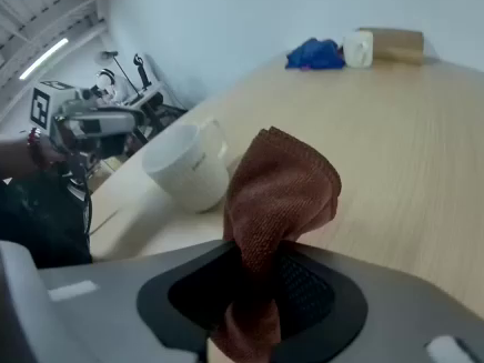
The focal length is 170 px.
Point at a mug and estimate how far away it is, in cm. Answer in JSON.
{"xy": [182, 160], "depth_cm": 17.7}
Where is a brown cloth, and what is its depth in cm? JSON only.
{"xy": [283, 189], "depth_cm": 9.9}
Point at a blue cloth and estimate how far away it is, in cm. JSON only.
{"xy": [315, 54], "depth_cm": 44.8}
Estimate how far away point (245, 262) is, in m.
0.088
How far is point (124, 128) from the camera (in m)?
0.199
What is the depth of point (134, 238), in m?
0.229
